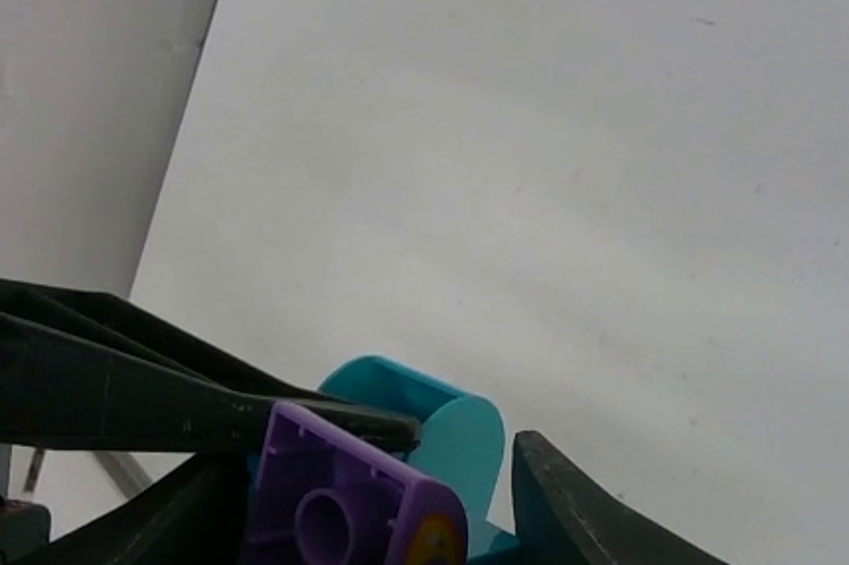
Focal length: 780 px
**Suppose a caption reads 'the teal brick seen at column 457, row 455 appears on the right side of the black bar seen at column 70, row 366'. Is the caption correct?**
yes

**With pixel x growing to the right, is the x of the teal brick seen at column 457, row 455 minus the x of the black bar seen at column 70, row 366 negative or positive?**
positive

